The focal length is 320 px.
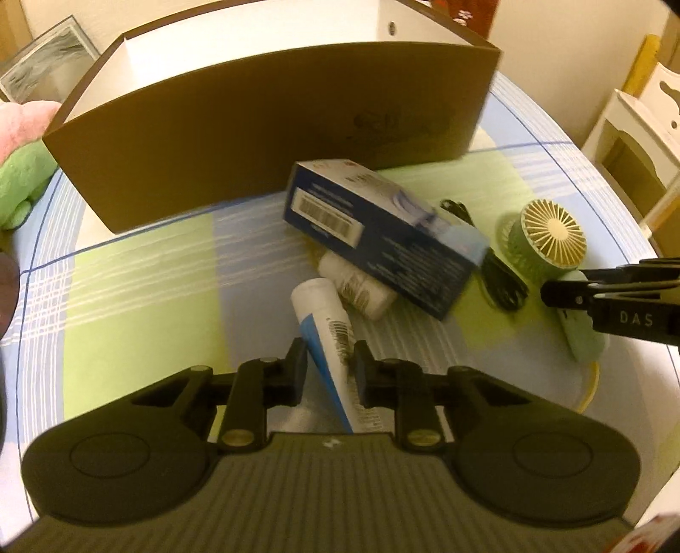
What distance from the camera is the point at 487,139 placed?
29.9 centimetres

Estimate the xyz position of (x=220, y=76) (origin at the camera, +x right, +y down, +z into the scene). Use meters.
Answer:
(-0.066, -0.114, 0.154)

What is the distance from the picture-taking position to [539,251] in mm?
189

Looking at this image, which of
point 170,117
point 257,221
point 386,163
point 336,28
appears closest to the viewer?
point 170,117

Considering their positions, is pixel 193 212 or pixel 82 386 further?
pixel 193 212

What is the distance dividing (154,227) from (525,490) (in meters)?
0.29

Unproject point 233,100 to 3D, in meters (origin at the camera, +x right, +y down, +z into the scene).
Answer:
(-0.061, -0.106, 0.172)

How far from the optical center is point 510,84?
1.244 ft

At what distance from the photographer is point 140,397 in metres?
0.07

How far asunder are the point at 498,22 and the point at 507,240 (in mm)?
750

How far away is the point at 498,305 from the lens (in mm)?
202

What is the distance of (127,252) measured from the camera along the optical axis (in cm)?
22.9

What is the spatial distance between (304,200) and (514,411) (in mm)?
155

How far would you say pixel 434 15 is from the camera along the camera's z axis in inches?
9.11

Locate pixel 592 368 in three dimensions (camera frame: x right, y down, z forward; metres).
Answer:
(0.199, 0.076, 0.173)

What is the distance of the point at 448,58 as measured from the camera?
17.8cm

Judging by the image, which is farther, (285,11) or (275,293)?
(285,11)

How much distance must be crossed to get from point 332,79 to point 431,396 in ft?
0.61

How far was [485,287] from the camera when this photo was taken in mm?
209

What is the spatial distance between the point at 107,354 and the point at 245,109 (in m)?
0.20

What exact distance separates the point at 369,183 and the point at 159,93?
14.1 centimetres

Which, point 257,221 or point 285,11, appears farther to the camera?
point 285,11

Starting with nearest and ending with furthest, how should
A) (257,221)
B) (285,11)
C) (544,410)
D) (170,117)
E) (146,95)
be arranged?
(544,410)
(146,95)
(170,117)
(257,221)
(285,11)
